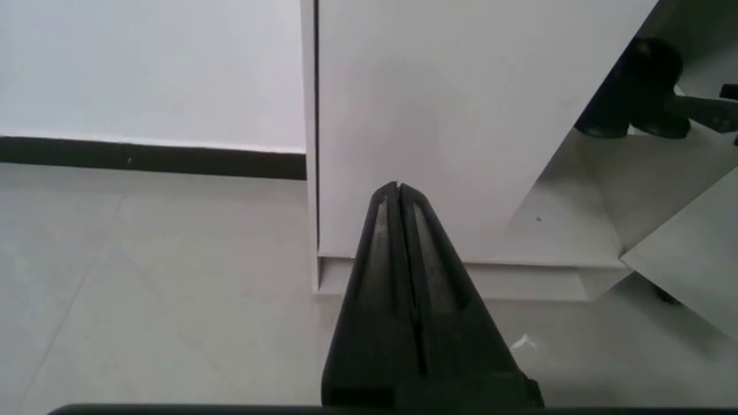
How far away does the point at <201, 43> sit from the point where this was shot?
Somewhere near 59.5 centimeters.
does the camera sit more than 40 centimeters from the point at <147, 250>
Yes.
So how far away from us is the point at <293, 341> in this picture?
About 62.8 centimeters from the camera.
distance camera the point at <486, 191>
45.2 centimeters, roughly.
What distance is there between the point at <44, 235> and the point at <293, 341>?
Roughly 51.0 centimeters.
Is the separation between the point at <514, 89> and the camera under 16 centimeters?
No.
